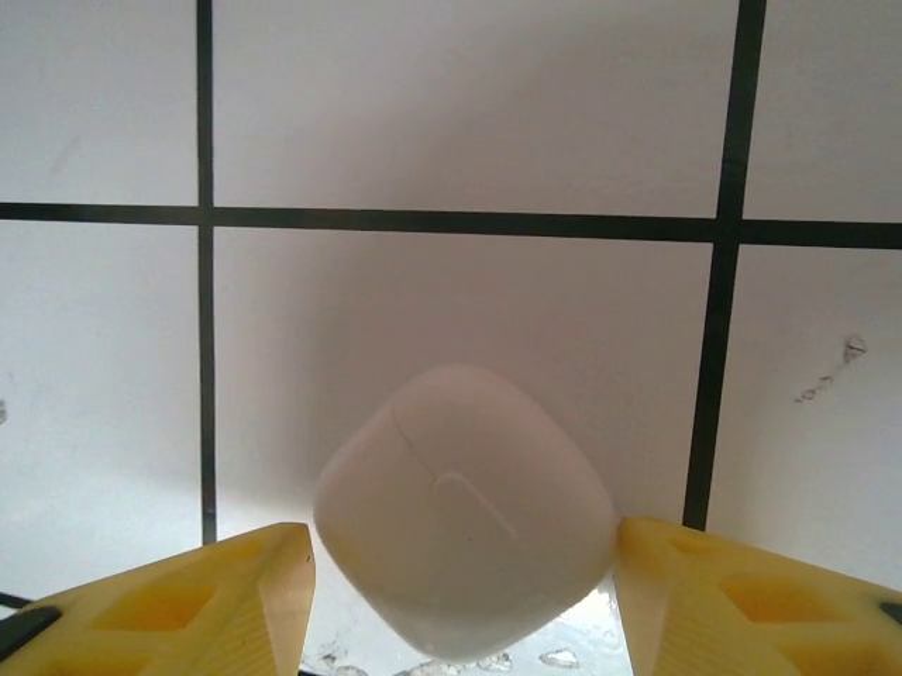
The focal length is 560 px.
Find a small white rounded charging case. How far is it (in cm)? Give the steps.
Pixel: (468, 520)
Endpoints: (367, 601), (563, 431)
Apparent size = sqrt((563 - 367)**2 + (601 - 431)**2) = 259 px
Actual size ~ 4.5 cm
Depth = focal length * actual size / apparent size = 560 * 4.5 / 259 = 9.7 cm
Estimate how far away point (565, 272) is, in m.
0.098
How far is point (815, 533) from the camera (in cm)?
9.2
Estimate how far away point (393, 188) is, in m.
0.104
